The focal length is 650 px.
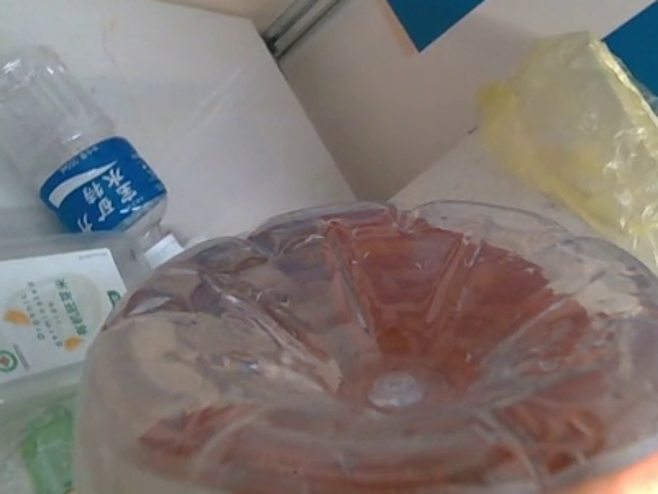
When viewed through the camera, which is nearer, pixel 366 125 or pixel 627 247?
pixel 627 247

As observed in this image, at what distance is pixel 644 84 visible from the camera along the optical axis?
0.621 metres

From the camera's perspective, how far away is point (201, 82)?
620 mm

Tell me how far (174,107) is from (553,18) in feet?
1.300

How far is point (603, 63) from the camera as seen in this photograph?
436 millimetres

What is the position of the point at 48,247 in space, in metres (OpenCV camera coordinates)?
(-0.145, 0.000, 0.348)

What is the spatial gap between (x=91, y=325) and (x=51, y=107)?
142 mm

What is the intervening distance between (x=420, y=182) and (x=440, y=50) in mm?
254

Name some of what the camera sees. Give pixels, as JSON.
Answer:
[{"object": "copper-brown bottle", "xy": [399, 396]}]

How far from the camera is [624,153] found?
0.395 meters

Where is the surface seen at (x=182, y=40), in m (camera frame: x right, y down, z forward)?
(-0.140, -0.199, 0.634)

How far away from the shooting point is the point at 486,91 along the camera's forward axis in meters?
0.510

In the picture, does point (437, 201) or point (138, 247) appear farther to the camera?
point (437, 201)

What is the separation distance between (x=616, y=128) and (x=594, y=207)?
5.2cm

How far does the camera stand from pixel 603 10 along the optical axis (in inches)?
24.82

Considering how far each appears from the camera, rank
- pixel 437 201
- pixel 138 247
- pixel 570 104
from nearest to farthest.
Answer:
pixel 138 247
pixel 570 104
pixel 437 201

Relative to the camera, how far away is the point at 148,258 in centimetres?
40.1

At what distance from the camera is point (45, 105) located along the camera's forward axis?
1.301ft
